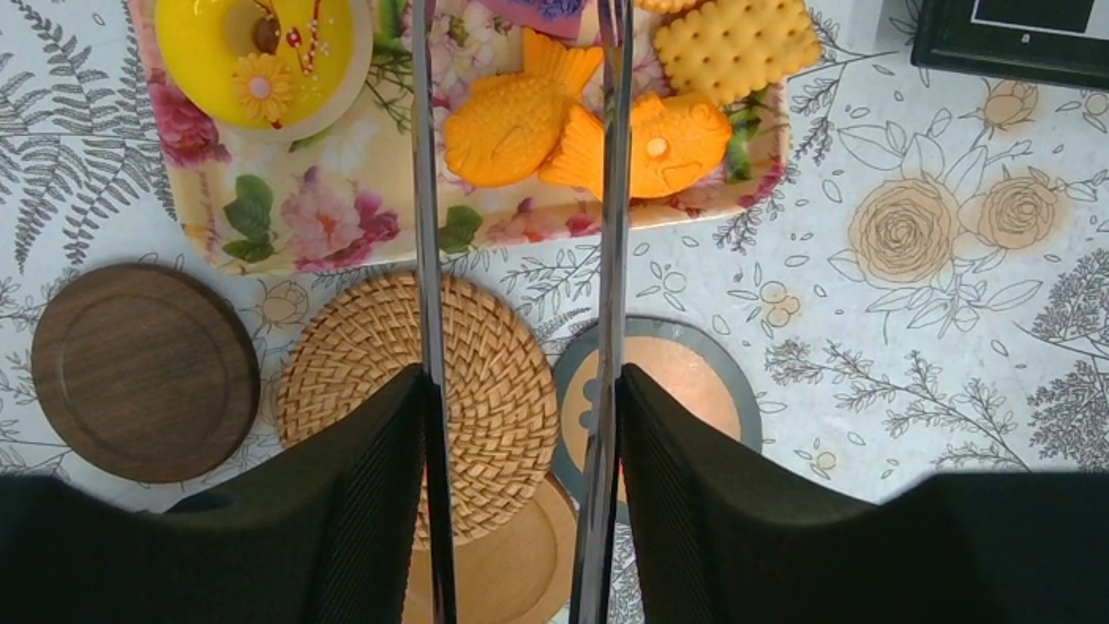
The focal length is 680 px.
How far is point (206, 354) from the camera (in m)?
0.259
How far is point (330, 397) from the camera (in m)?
0.257
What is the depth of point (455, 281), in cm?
25.1
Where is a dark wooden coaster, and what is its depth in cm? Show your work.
Pixel: (144, 364)
Edge pixels: (32, 373), (258, 373)
Size in the image = 258 − 32 = 226 px
Actual size ≈ 9.0 cm
Distance from the camera = focal length × actual size / size in the image = 680 × 9.0 / 226 = 27.1 cm
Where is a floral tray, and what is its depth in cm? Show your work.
Pixel: (293, 207)
Edge pixels: (149, 86), (409, 86)
Size in the image = 409 − 149 = 260 px
Actual size ≈ 8.8 cm
Distance from the camera = focal length × actual size / size in the image = 680 × 8.8 / 260 = 23.0 cm
